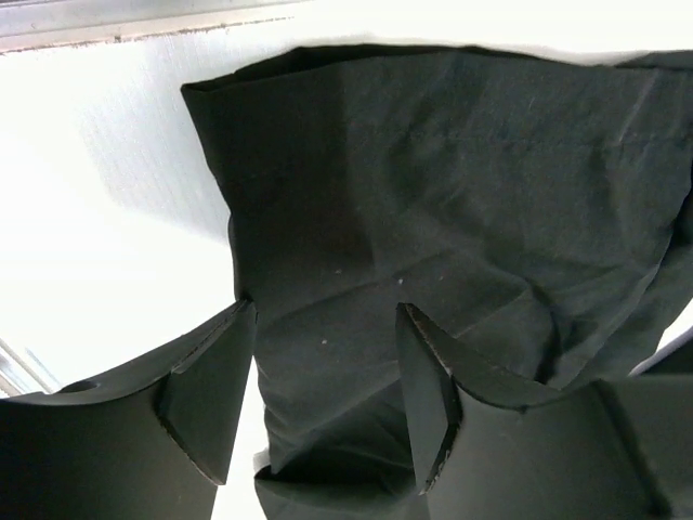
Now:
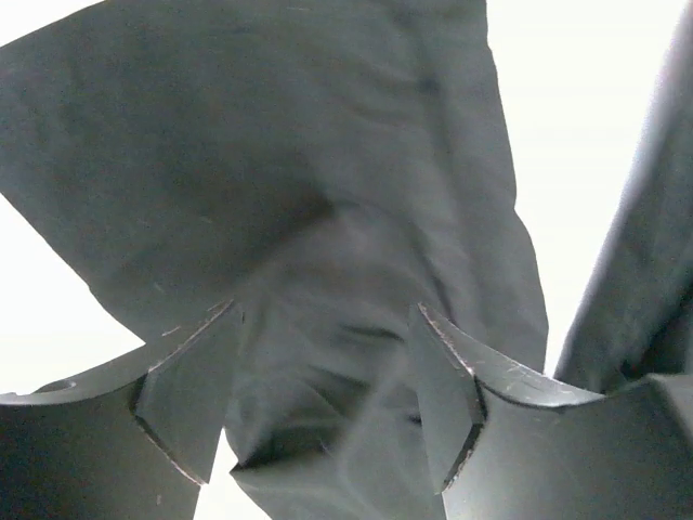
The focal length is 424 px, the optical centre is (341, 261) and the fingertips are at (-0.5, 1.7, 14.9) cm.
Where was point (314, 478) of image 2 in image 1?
[365, 508]
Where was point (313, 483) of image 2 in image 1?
[360, 511]
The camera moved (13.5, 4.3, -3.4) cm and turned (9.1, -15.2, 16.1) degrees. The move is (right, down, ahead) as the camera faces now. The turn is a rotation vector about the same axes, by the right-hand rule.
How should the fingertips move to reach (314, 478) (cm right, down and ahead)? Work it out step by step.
Match in image 1: (365, 508)
Lens distortion: small
Without the rotation = (365, 508) rotated by (-9.1, 15.2, -16.1) degrees = (586, 596)
Disparity in x = 586 - 314 = 272 px
Pixels from centre = 586 - 341 = 245 px
Depth = (focal length * move right - pixels from centre * move ahead) / disparity = (424 * 13.5 - 245 * (-3.4)) / 272 = (5724 - (-833)) / 272 = 6557 / 272 = 24.1 cm
Right of the camera = (x - centre x) * depth / focal length = (314 - 341) * 24.1 / 424 = -1.5 cm
Down from the camera = (y - centre y) * depth / focal length = (478 - 261) * 24.1 / 424 = 12.3 cm
Offset = (right, down, depth) - fingertips = (-1.5, 12.3, 24.1) - (-0.5, 1.7, 14.9) = (-1.0, 10.6, 9.2) cm
Between the fingers? no
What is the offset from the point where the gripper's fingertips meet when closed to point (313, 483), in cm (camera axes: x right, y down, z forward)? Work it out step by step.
Match in image 1: (360, 511)
Lens distortion: small
Without the rotation = (360, 511) rotated by (-9.1, 15.2, -16.1) degrees = (581, 600)
Disparity in x = 581 - 313 = 268 px
Pixels from centre = 581 - 341 = 240 px
Depth = (focal length * move right - pixels from centre * move ahead) / disparity = (424 * 13.5 - 240 * (-3.4)) / 268 = (5724 - (-816)) / 268 = 6540 / 268 = 24.4 cm
Right of the camera = (x - centre x) * depth / focal length = (313 - 341) * 24.4 / 424 = -1.6 cm
Down from the camera = (y - centre y) * depth / focal length = (483 - 261) * 24.4 / 424 = 12.8 cm
Offset = (right, down, depth) - fingertips = (-1.6, 12.8, 24.4) - (-0.5, 1.7, 14.9) = (-1.1, 11.1, 9.5) cm
Between the fingers? no
